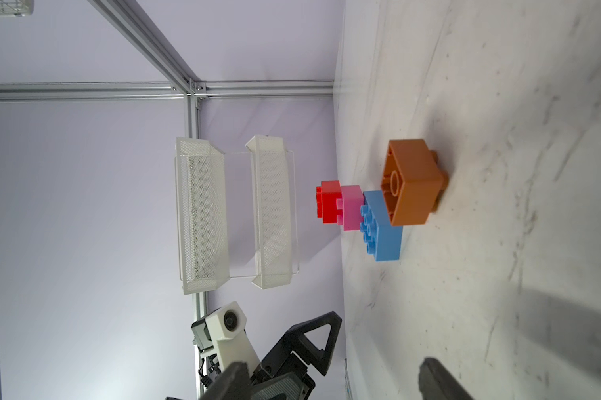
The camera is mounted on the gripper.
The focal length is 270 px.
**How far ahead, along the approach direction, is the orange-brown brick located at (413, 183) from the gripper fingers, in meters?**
0.058 m

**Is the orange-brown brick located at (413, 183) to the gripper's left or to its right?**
right

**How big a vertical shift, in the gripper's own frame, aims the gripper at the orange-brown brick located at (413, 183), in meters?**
up by 0.047 m

